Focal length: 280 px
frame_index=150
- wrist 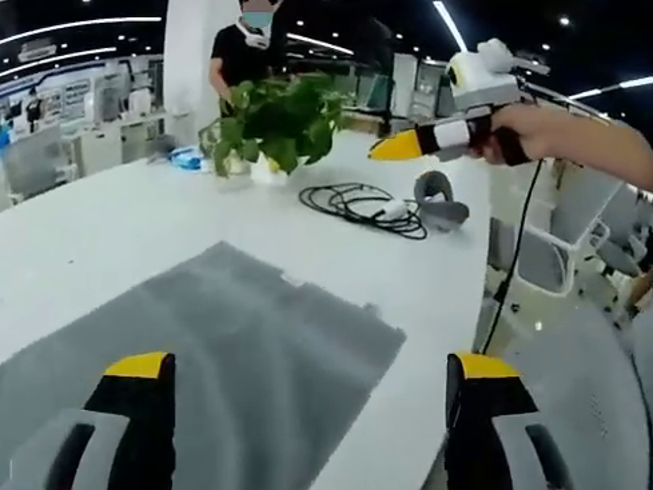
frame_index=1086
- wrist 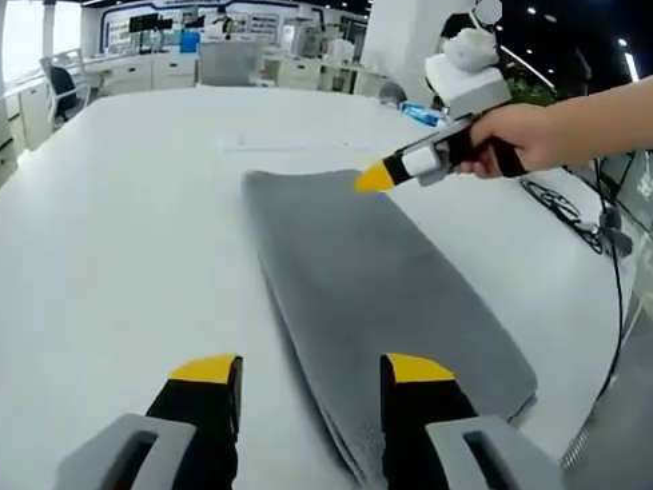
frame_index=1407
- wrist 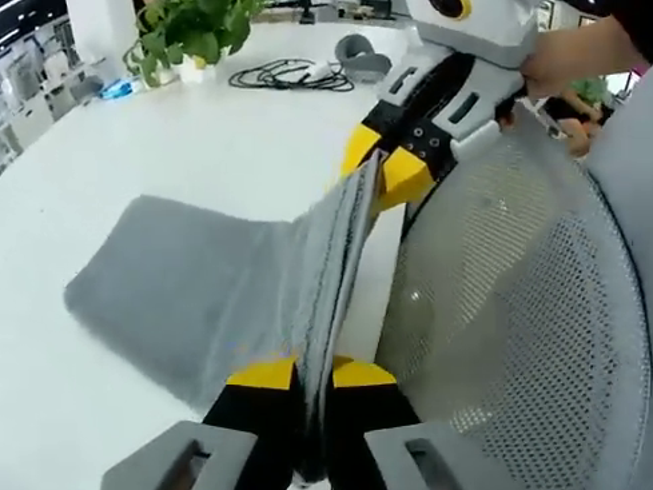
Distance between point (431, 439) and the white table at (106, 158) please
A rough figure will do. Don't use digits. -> Sixty-one centimetres
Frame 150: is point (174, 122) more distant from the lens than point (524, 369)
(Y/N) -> Y
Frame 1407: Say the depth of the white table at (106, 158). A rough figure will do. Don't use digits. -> Forty-one centimetres
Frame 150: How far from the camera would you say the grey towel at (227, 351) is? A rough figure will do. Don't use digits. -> Twenty-nine centimetres
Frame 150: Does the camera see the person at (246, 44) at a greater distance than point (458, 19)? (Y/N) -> N
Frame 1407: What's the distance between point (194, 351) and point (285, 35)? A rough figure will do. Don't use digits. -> One hundred thirty-two centimetres
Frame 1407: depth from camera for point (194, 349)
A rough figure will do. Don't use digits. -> Twenty-one centimetres
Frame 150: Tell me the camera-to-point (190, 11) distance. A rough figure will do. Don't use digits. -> Two hundred twenty-seven centimetres
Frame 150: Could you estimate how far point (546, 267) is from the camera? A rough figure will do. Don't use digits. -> One hundred two centimetres
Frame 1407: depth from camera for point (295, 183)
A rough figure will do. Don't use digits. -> Thirty-five centimetres
